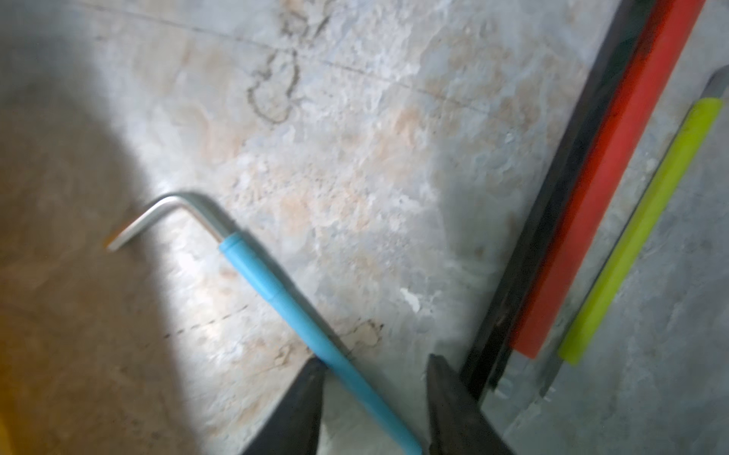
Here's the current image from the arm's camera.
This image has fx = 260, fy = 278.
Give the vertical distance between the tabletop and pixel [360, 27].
It's 0mm up.
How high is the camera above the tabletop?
It's 88mm up.
